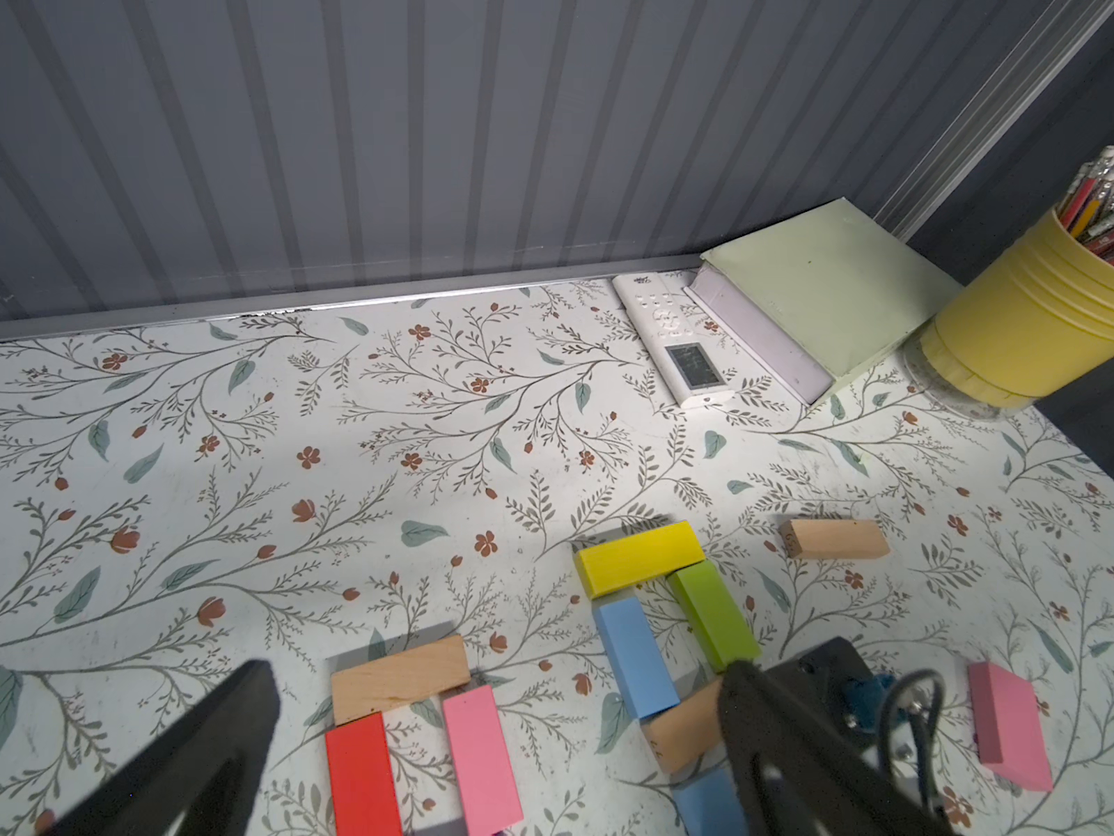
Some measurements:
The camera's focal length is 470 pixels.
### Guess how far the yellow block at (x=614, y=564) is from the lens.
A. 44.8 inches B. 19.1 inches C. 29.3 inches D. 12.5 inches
D.

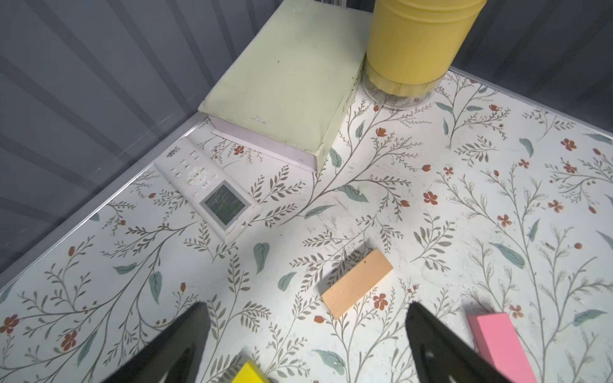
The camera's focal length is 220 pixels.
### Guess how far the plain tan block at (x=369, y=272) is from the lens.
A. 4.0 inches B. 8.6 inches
B.

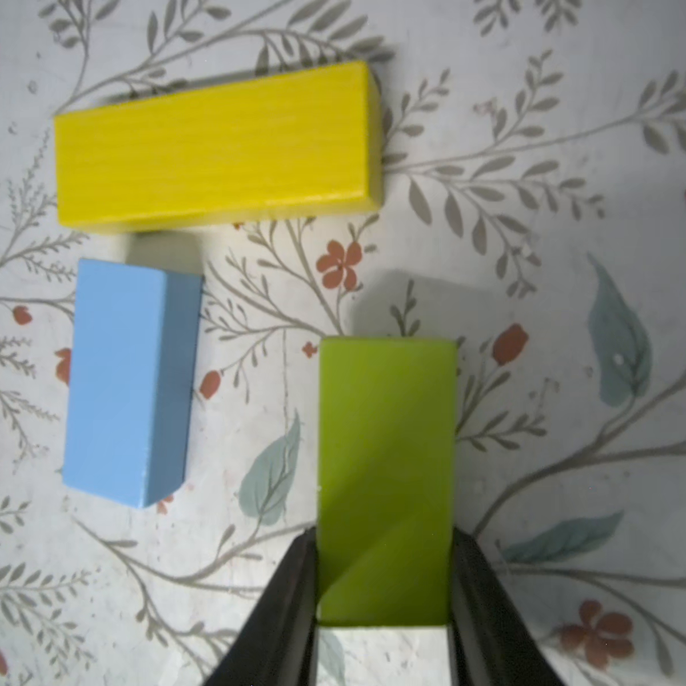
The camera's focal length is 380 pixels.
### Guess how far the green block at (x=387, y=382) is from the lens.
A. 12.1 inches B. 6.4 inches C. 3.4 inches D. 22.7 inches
C.

